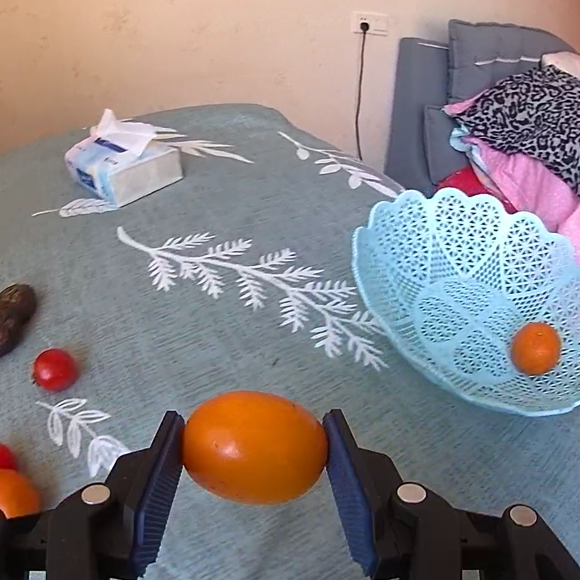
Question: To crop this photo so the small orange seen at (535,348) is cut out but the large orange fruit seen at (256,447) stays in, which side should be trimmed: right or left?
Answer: Right

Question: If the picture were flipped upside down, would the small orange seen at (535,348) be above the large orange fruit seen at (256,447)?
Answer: No

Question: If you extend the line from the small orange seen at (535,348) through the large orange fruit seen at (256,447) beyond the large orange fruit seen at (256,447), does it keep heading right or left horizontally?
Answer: Left

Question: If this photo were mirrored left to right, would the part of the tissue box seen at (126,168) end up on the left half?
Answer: No

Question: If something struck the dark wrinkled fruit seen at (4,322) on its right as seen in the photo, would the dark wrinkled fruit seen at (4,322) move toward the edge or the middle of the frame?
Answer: The edge

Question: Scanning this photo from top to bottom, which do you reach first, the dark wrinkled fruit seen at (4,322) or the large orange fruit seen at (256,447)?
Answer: The dark wrinkled fruit

